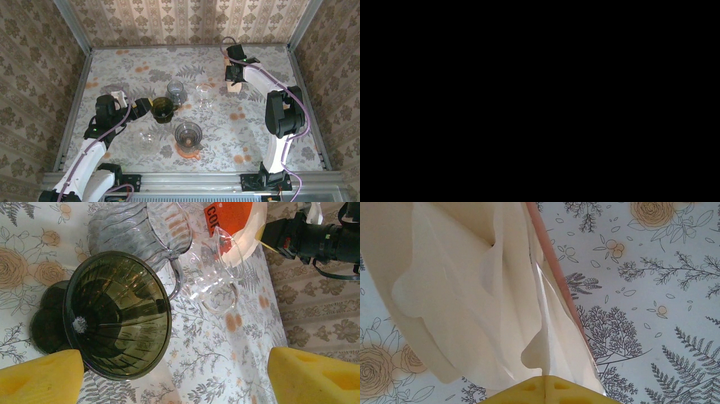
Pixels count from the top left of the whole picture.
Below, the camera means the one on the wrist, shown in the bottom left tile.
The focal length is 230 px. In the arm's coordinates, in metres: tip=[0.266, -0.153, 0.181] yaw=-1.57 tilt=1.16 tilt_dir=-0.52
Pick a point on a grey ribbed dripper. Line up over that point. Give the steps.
Grey ribbed dripper: at (137, 229)
Going straight down, the gripper lands at: (26, 377)
Gap right in the picture ≈ 0.042 m
Gap up in the picture ≈ 0.136 m
Picture right, in the arm's axes = (cos(yaw), sin(yaw)) = (cos(-1.57), sin(-1.57)) = (0.001, -1.000)
Picture up, in the arm's axes = (-sin(yaw), cos(yaw)) = (1.000, 0.001)
Move = gap right × picture right + gap up × picture up = 0.042 × (0.001, -1.000) + 0.136 × (1.000, 0.001) = (0.136, -0.042) m
New position = tip + move = (0.266, -0.153) + (0.136, -0.042) = (0.402, -0.195) m
Distance to move = √(0.136² + (-0.042)²) = 0.142 m
Lined up already (within 0.02 m)? 0.142 ≥ 0.02, so no
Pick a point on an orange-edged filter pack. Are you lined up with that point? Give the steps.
Orange-edged filter pack: at (232, 205)
Going straight down, the gripper lands at: (26, 377)
Gap right in the picture ≈ 0.283 m
Gap up in the picture ≈ 0.334 m
Picture right, in the arm's axes = (cos(yaw), sin(yaw)) = (cos(-1.57), sin(-1.57)) = (0.001, -1.000)
Picture up, in the arm's axes = (-sin(yaw), cos(yaw)) = (1.000, 0.001)
Move = gap right × picture right + gap up × picture up = 0.283 × (0.001, -1.000) + 0.334 × (1.000, 0.001) = (0.334, -0.283) m
New position = tip + move = (0.266, -0.153) + (0.334, -0.283) = (0.600, -0.436) m
Distance to move = √(0.334² + (-0.283)²) = 0.438 m
Lined up (within 0.02 m)? 0.438 ≥ 0.02, so no
